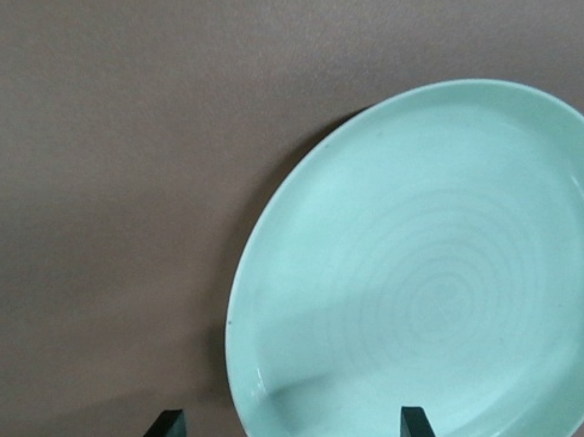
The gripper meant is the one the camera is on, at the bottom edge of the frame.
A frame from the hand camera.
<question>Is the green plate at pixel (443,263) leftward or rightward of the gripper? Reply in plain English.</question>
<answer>The green plate at pixel (443,263) is positioned to the gripper's right.</answer>
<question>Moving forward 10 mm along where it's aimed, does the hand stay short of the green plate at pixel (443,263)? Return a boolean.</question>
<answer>true</answer>
